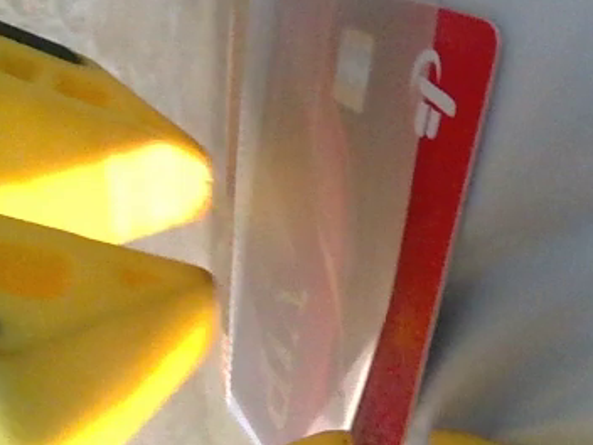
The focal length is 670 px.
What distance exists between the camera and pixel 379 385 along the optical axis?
96mm

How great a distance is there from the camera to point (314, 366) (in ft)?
0.38

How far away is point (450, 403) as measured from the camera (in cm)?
8.7

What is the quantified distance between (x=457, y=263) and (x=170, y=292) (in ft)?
0.14

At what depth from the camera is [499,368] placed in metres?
0.08

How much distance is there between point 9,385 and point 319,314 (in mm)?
49

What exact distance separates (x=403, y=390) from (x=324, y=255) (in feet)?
0.09

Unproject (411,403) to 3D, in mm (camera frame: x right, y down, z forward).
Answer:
(16, 25, 90)

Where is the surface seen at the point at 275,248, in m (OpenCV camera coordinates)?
(-0.004, 0.005, 0.126)

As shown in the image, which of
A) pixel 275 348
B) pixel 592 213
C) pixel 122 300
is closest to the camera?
pixel 592 213

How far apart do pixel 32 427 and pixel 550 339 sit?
0.06 m

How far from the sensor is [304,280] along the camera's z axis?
0.380 feet

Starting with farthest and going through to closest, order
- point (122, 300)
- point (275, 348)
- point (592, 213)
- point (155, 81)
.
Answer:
1. point (155, 81)
2. point (275, 348)
3. point (122, 300)
4. point (592, 213)

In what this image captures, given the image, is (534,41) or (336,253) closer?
(534,41)

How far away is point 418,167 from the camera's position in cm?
8.4

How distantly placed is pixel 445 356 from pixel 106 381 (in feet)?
0.14

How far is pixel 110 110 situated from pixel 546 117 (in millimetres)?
90

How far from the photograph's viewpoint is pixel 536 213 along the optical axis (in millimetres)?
73

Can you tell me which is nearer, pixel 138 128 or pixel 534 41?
pixel 534 41

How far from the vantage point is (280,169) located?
12.3 centimetres

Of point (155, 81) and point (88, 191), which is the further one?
point (155, 81)

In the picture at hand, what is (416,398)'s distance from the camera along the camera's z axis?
0.295ft

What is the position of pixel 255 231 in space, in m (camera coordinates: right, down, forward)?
(-0.008, 0.002, 0.135)
